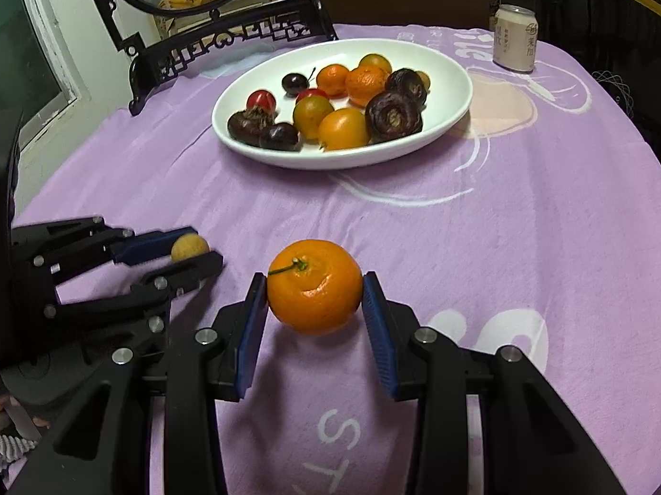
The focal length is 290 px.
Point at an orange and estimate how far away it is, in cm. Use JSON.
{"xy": [314, 279], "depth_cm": 10.4}
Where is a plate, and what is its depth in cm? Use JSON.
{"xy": [449, 96], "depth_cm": 24.2}
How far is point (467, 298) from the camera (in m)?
0.14
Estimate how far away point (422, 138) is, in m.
0.18
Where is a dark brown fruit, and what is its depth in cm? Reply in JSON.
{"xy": [393, 115], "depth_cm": 18.9}
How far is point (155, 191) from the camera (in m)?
0.25
